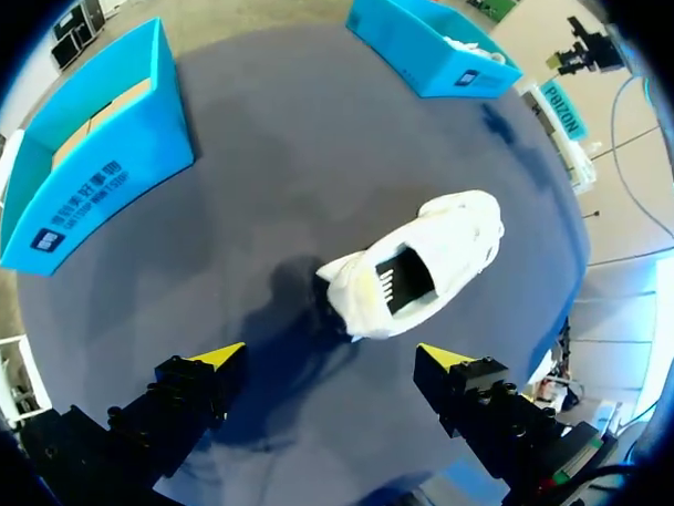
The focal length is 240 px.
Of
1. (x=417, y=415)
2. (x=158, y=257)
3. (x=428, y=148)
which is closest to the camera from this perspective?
(x=158, y=257)

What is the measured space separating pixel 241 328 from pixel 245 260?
0.256 ft

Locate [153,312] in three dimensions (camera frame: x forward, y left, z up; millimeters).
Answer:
(216, 227, -72)

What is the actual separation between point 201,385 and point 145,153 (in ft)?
0.846

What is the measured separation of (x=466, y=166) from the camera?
35.7 centimetres

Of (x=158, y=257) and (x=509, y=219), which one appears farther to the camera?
(x=509, y=219)

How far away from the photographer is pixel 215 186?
259 millimetres

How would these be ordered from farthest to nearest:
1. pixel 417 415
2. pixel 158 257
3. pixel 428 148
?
1. pixel 428 148
2. pixel 417 415
3. pixel 158 257

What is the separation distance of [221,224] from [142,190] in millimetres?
138

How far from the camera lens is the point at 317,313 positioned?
26.3 centimetres

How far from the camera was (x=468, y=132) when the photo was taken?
38.0 cm

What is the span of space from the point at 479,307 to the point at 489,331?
5.3 centimetres

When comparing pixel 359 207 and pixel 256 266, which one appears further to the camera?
pixel 359 207

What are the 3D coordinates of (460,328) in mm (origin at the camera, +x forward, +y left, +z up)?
(304, -187, -112)

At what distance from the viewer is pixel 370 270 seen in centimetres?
18.2

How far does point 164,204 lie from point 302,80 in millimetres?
291

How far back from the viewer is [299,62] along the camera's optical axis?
12.60 inches

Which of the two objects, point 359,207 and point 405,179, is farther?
point 405,179

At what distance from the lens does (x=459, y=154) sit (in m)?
0.359

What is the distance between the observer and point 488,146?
389mm

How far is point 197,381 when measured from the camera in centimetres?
6.2

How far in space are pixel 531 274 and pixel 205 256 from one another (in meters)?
0.579

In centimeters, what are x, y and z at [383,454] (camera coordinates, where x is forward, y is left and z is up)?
(24.7, -7.1, -29.8)
